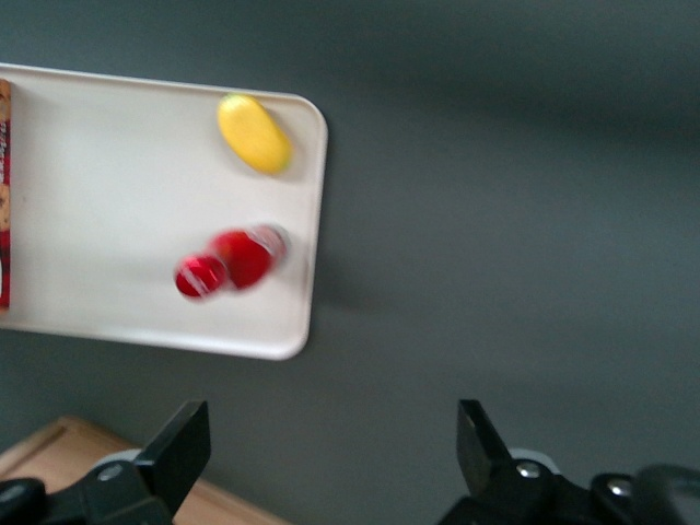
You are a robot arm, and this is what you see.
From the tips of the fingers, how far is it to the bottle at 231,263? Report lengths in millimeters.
177 mm.
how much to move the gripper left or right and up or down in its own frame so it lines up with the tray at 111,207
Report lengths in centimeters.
24.7 cm left, then 7.5 cm up.
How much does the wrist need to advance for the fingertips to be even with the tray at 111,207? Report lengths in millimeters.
294 mm.
